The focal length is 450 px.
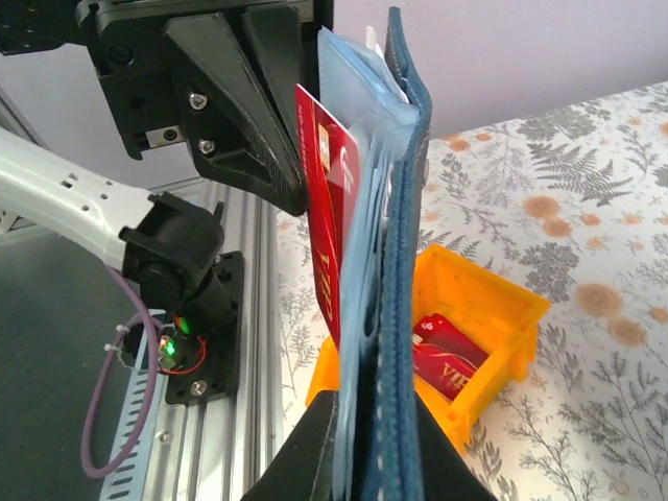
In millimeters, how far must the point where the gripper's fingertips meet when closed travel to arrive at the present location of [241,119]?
105

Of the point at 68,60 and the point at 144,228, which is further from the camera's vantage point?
the point at 68,60

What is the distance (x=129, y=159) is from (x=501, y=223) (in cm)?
55.8

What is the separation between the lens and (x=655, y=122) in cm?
58.4

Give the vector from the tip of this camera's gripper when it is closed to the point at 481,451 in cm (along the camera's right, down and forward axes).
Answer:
(10.9, 12.5, 25.1)

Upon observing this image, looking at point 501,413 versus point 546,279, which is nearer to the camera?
point 501,413

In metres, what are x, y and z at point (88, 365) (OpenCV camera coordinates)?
(-0.268, 0.126, 0.505)

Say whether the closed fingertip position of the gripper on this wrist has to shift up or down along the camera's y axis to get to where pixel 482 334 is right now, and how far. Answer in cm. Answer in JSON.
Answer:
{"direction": "down", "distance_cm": 4.4}

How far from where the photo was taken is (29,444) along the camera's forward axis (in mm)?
451

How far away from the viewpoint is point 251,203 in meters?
0.663

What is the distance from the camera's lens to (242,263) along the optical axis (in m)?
0.565

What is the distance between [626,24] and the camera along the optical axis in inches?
24.65

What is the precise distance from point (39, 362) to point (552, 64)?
0.794m

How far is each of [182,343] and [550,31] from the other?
0.644 m

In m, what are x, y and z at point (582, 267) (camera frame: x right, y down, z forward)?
(0.258, 0.018, 0.445)

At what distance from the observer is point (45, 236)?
72.0cm

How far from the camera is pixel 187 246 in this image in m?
0.405

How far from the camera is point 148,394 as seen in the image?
386 millimetres

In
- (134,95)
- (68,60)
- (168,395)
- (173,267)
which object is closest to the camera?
(134,95)

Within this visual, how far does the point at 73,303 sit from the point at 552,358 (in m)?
0.564

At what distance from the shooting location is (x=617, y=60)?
661mm

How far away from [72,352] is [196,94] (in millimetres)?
465

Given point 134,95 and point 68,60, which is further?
point 68,60

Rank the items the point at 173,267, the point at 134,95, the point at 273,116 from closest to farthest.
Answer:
the point at 273,116, the point at 134,95, the point at 173,267

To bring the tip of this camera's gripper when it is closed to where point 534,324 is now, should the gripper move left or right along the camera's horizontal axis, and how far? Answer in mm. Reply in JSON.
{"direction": "right", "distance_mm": 144}

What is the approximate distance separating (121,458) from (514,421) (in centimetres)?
32.2

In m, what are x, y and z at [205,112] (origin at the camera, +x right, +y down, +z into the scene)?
(-0.050, -0.054, 0.179)
